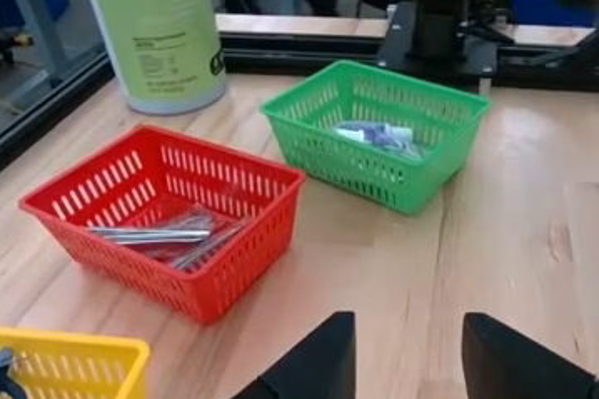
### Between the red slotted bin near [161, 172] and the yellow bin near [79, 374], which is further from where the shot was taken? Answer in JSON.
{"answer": "red slotted bin"}

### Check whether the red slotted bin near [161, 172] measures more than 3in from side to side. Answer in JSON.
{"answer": true}

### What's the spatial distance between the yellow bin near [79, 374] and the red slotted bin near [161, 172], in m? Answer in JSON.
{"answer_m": 0.195}

